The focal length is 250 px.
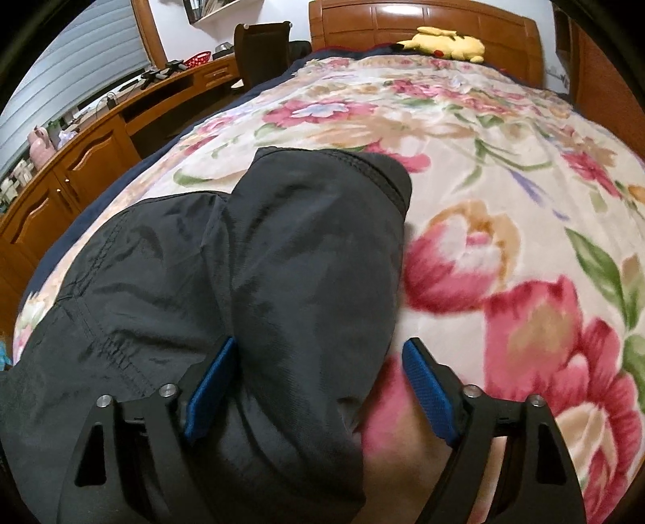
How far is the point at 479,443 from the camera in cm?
4.5

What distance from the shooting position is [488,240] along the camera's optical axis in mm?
142

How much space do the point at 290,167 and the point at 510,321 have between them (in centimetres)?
14.6

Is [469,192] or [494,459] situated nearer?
[494,459]

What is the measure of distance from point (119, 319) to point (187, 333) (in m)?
0.05

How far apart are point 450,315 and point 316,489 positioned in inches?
4.12

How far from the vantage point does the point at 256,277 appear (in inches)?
4.13

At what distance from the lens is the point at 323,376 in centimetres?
8.8

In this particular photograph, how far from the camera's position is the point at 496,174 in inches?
7.15

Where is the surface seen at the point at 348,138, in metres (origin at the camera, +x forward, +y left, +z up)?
(0.264, -0.033, 0.161)

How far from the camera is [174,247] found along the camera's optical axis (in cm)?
14.1

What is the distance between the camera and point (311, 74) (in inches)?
28.84

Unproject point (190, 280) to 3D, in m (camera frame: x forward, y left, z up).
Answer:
(0.130, 0.073, -0.002)

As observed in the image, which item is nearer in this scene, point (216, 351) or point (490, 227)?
point (216, 351)

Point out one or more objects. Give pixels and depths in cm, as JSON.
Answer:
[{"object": "flowered blanket", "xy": [504, 169], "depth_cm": 18.3}]

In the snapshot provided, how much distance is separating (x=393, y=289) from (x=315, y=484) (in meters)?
0.10

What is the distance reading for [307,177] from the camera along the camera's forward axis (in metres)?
0.12

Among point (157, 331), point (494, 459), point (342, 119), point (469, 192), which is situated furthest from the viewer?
point (342, 119)
